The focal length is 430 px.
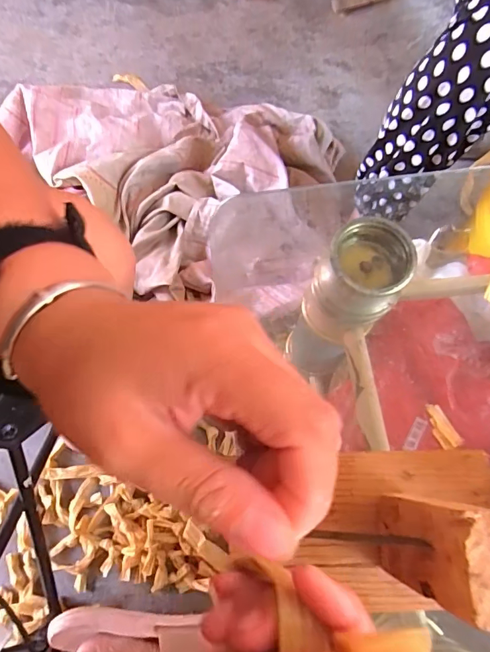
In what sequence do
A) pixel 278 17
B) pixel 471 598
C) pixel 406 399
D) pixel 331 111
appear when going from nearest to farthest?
pixel 471 598 < pixel 406 399 < pixel 331 111 < pixel 278 17

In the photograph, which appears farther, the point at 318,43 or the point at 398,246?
the point at 318,43

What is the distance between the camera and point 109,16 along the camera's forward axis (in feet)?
3.378

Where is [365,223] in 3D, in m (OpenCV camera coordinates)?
(0.105, -0.089, 0.372)

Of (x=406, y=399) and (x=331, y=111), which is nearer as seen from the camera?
(x=406, y=399)

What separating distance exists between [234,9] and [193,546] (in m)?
1.220

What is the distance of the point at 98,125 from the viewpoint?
2.576 ft

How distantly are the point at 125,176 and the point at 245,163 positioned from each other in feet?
0.674

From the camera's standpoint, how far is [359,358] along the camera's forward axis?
414mm

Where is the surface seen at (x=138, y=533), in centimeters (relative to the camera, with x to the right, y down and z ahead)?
(-16.6, 32.3, 65.9)

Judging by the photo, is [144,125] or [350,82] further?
[350,82]

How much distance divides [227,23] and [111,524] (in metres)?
1.173

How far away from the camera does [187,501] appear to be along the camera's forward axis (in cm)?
12.9

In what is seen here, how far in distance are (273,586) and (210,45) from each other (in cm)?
115.6

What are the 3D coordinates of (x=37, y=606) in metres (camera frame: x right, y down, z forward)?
(-0.308, 0.416, 0.630)

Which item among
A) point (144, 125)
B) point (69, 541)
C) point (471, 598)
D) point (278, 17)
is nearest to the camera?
point (471, 598)

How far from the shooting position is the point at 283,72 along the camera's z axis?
99.4 centimetres

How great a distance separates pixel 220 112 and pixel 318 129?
0.217m

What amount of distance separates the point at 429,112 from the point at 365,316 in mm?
300

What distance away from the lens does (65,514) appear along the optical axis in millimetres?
680

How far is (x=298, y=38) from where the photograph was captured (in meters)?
1.047

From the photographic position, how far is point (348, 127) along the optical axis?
0.938 metres

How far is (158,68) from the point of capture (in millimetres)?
1000
